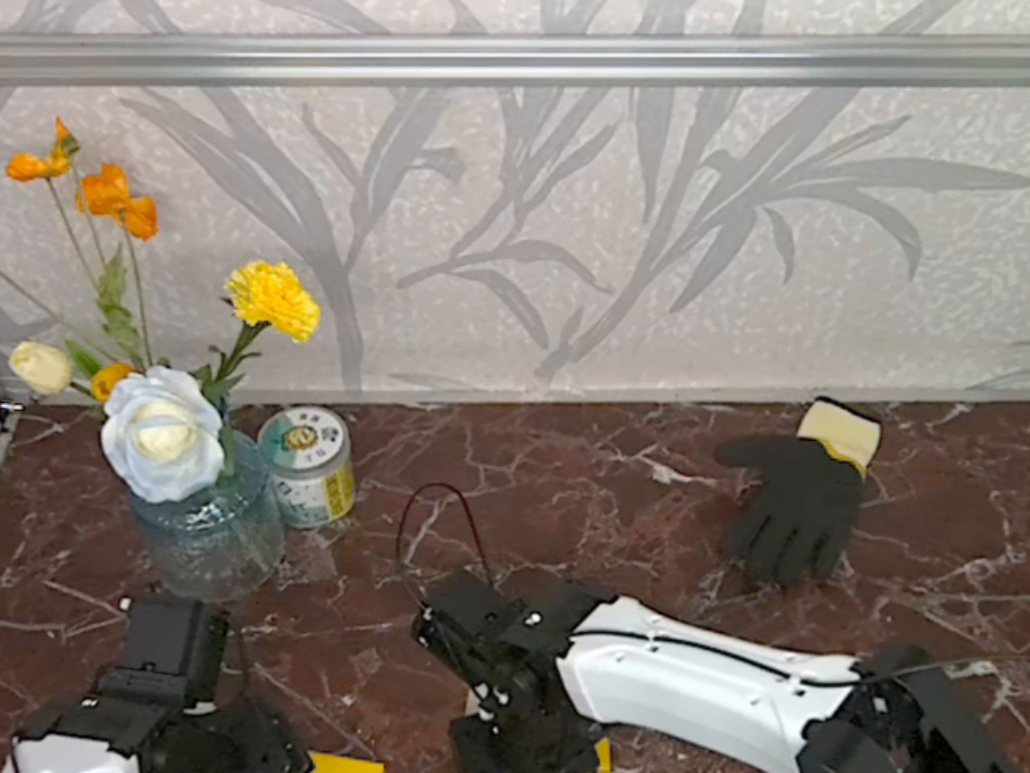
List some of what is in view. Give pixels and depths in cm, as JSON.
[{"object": "artificial flower bouquet", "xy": [165, 438], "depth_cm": 75.6}, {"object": "blue glass vase", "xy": [199, 549], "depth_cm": 108.8}, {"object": "small printed tin can", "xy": [307, 453], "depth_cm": 107.7}, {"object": "black glove", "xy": [797, 497], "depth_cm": 115.7}]
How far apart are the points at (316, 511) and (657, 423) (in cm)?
36.8
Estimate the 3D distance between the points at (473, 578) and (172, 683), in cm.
21.6
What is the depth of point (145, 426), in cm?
75.8
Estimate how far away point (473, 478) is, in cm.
117.2
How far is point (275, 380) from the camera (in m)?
1.257
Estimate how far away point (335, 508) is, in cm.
112.2
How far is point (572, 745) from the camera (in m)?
0.877
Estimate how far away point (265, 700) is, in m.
0.835
